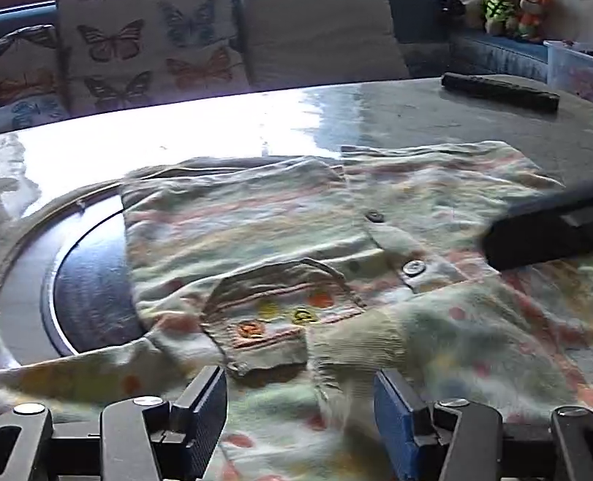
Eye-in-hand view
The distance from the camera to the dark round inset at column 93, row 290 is 299 mm.
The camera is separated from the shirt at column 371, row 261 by 320 mm.
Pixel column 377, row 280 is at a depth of 310 mm.
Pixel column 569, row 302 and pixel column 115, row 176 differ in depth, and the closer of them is pixel column 569, row 302.
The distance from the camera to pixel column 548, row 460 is 89 mm.
